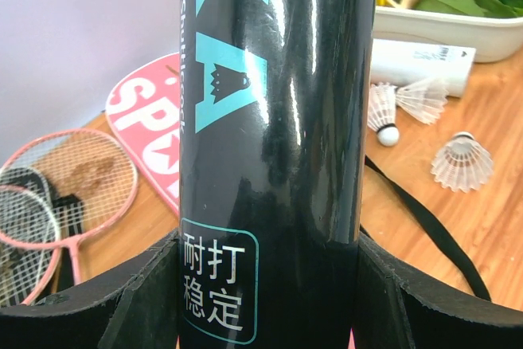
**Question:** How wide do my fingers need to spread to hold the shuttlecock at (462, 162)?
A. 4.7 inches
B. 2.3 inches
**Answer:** B

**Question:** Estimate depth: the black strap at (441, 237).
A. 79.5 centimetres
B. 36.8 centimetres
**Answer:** B

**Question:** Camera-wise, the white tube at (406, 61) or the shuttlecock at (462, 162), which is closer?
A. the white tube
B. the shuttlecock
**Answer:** B

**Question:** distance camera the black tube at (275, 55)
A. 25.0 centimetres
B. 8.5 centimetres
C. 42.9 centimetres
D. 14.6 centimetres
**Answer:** B

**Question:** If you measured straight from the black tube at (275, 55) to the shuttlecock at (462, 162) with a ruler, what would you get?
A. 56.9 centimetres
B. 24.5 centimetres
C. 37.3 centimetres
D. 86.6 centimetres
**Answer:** C

